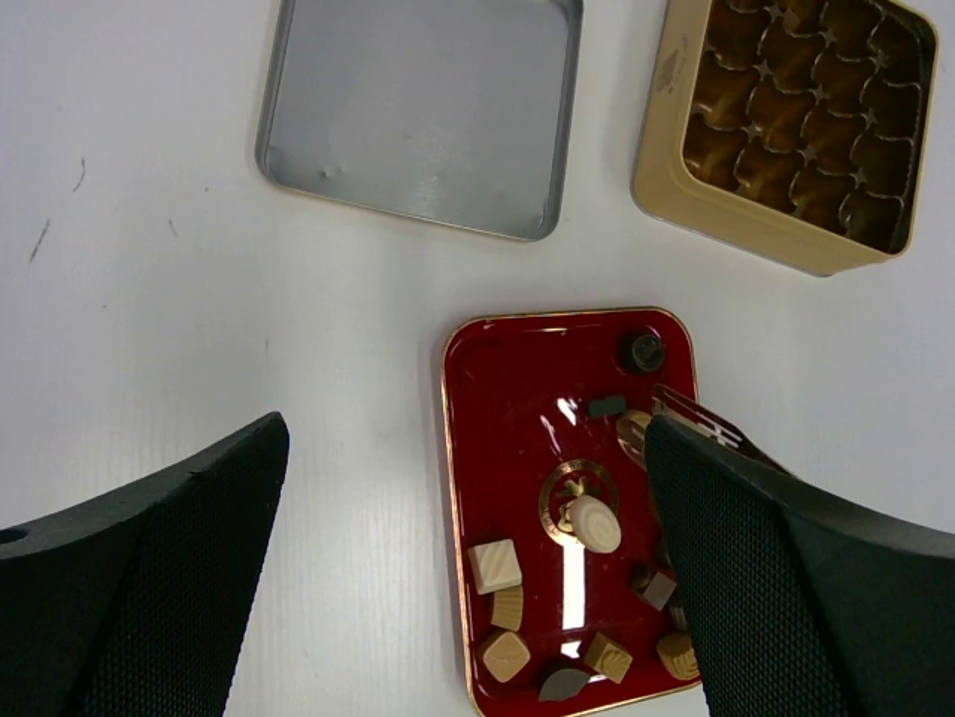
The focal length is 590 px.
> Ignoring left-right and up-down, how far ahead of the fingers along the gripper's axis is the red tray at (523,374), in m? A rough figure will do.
0.15 meters
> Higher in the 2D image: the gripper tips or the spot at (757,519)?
the gripper tips
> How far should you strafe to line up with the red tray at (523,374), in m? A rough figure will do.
right: 0.03 meters
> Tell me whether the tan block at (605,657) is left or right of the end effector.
right
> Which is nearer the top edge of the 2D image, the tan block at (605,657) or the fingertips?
the fingertips
